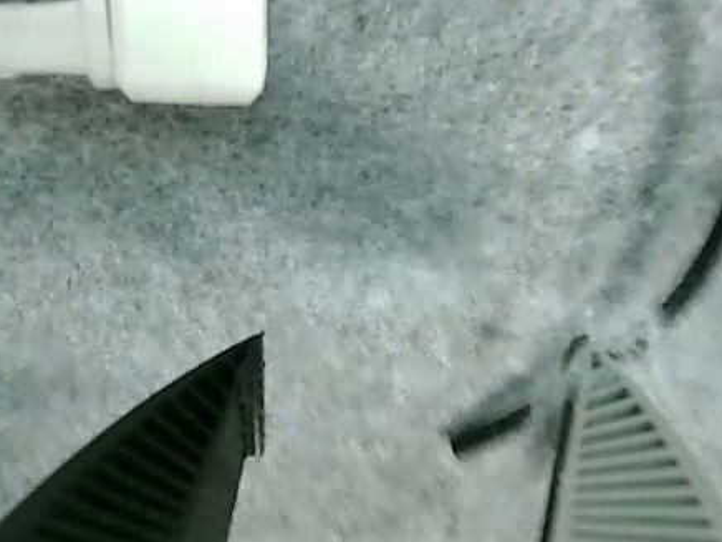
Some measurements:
The z-distance from the camera to the spot at pixel (610, 370) is 4.5 inches.
In the depth comparison of the spot at pixel (464, 400) and the spot at pixel (287, 133), the closer one is the spot at pixel (287, 133).
In the real scene, the spot at pixel (240, 330) and the spot at pixel (610, 370) are separated by 2.7 inches, point to point.
For the spot at pixel (37, 118) versus the spot at pixel (436, 390), the deeper object is the spot at pixel (436, 390).
Relative to the camera, the spot at pixel (120, 194) sits at a depth of 5.2 inches.
The direct distance between the spot at pixel (37, 118) and the spot at pixel (120, 194) works out to 0.8 inches.
